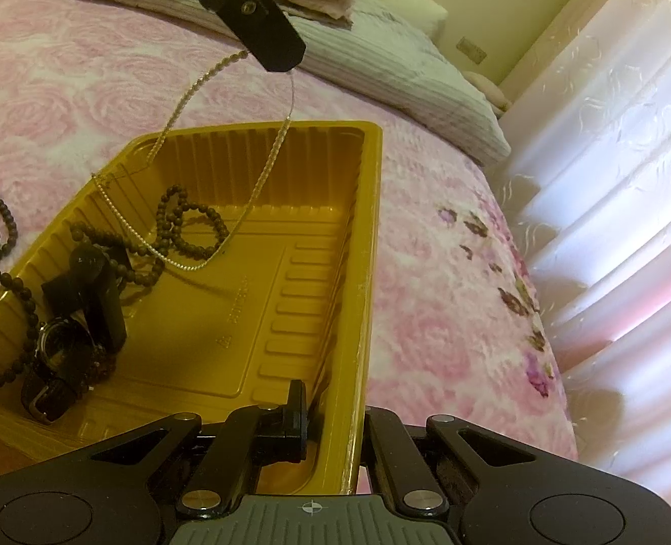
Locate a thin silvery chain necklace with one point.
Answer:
(184, 101)

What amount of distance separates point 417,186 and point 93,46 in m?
0.556

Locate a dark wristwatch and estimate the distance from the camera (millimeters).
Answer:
(55, 349), 171 millimeters

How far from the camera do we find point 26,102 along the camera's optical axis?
28.9 cm

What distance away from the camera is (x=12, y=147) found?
0.252m

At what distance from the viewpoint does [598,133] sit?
1.094 m

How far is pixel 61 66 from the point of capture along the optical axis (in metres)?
0.351

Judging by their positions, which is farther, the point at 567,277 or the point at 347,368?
the point at 567,277

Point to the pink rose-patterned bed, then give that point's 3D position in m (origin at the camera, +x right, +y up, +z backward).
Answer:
(33, 86), at (-0.361, 0.239, -0.306)

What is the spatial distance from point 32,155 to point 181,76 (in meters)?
0.268

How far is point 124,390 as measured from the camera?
18.0 centimetres

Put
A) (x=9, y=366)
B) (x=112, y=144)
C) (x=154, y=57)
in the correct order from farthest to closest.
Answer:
1. (x=154, y=57)
2. (x=112, y=144)
3. (x=9, y=366)

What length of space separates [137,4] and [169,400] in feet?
2.452

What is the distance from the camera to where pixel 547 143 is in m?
1.337

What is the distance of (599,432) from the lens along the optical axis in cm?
77.7

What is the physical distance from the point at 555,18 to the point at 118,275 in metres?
2.269

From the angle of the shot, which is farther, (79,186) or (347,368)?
(79,186)

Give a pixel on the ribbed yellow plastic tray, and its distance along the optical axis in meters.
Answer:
(362, 262), 0.142 meters

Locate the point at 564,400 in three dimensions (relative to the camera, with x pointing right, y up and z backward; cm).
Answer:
(32.3, -16.9, -43.3)

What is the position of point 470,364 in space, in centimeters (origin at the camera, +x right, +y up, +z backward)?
(14.3, -9.4, -37.2)

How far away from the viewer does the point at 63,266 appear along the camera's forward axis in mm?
199
